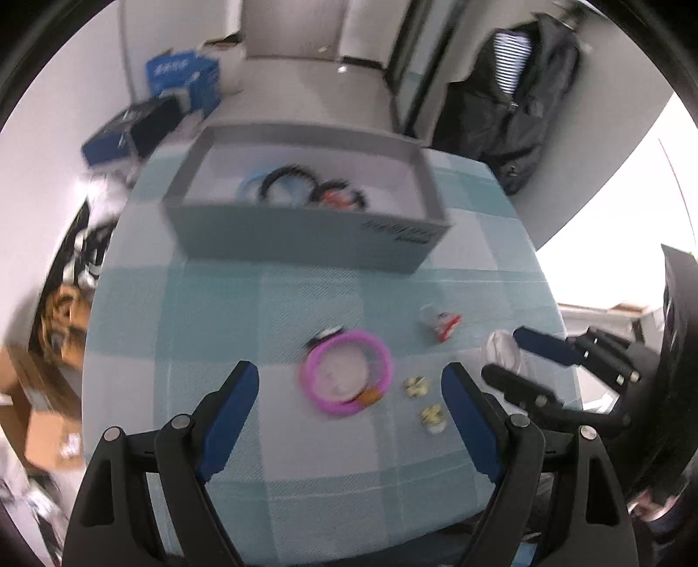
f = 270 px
Query: Estimate the distance between the camera and the point at (x=522, y=215). I need it in cm.
Result: 45.4
Query: What distance is the black jacket at (x=511, y=100) from the camera at? I need it in cm.
Result: 29.5
Query: Is the separation between the grey box at (x=306, y=210) and the camera under 30 centimeters? Answer yes or no.
Result: yes
Query: From the black jacket at (x=511, y=100), how far is the grey box at (x=306, y=210)? I need it in cm.
Result: 43.4
Query: The point at (x=217, y=397) and the point at (x=570, y=281): which one is nearer to the camera?
Result: point at (x=217, y=397)
Query: Quick one: depth of the point at (x=518, y=349)? I need it in cm.
Result: 17.4
